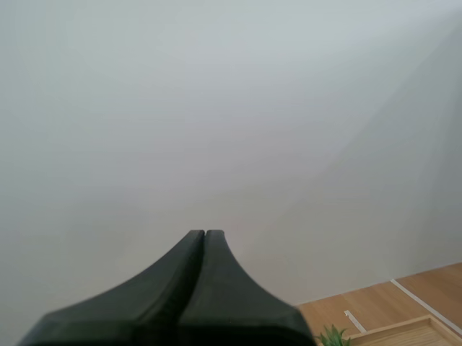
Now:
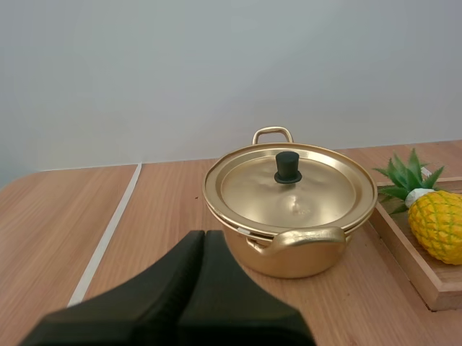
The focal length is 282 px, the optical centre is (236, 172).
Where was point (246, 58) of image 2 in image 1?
hidden
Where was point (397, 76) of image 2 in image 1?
[321, 253]
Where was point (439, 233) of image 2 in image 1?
out of view
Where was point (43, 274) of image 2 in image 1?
out of view
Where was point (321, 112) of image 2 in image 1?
[277, 284]
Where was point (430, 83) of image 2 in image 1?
[344, 254]
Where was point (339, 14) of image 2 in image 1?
[275, 226]
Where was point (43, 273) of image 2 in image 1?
out of view
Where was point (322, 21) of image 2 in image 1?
[265, 232]
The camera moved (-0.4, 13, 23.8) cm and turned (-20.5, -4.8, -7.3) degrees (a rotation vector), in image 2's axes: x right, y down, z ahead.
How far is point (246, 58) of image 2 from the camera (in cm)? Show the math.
In image 1: hidden, so can't triangulate
Depth by eye ≈ 40.9 cm
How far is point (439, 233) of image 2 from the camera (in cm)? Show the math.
In image 1: out of view, so can't triangulate
Depth by eye ≈ 24.2 cm
